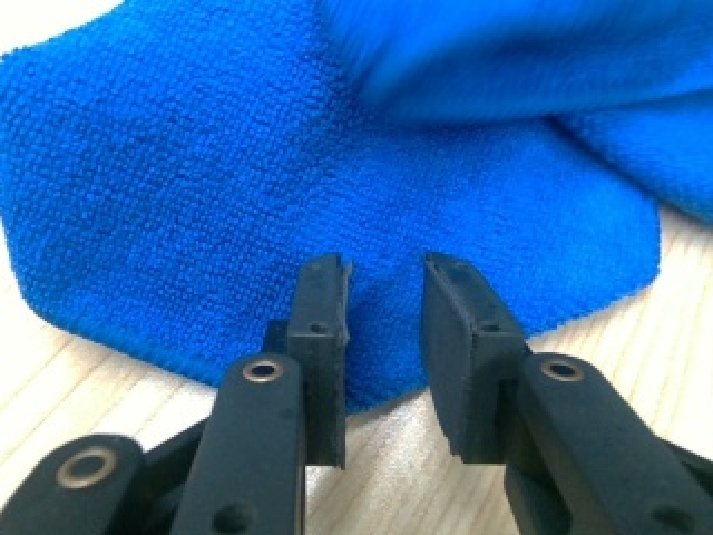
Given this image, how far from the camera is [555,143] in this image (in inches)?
4.46

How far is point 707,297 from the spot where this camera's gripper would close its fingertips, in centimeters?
7.9

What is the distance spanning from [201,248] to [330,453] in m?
0.044

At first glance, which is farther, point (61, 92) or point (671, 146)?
point (671, 146)

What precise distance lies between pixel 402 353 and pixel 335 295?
2.3cm

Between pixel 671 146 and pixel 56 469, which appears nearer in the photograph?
pixel 56 469

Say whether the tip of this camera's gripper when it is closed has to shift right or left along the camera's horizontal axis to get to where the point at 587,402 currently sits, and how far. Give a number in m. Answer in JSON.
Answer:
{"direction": "right", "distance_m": 0.025}

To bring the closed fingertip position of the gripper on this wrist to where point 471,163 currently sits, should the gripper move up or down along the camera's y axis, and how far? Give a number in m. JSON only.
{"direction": "up", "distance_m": 0.029}

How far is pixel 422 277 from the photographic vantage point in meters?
0.100

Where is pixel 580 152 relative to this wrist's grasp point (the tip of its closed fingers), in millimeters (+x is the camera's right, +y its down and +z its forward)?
(48, -34, 0)

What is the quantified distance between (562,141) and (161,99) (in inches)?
3.45

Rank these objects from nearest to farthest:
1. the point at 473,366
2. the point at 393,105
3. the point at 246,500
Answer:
1. the point at 246,500
2. the point at 473,366
3. the point at 393,105

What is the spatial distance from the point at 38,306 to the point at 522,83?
0.105 m

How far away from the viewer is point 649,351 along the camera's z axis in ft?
0.369

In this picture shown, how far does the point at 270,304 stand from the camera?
94 mm

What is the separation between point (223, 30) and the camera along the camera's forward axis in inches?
3.33

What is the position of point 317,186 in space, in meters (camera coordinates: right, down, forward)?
(-0.008, -0.016, 0.094)

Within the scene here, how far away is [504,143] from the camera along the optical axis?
0.352ft

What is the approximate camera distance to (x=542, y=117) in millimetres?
114

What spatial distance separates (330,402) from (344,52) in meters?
0.061

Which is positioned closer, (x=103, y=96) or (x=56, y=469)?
(x=56, y=469)

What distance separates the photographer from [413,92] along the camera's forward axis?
9.2 centimetres

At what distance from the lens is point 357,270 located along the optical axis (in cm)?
9.7

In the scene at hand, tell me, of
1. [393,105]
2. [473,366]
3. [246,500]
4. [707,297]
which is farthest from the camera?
[707,297]

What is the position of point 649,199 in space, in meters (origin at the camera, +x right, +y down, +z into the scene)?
(0.065, -0.015, 0.110)

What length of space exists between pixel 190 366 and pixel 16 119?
53 millimetres

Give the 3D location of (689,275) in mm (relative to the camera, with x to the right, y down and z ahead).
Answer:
(80, 2, 120)
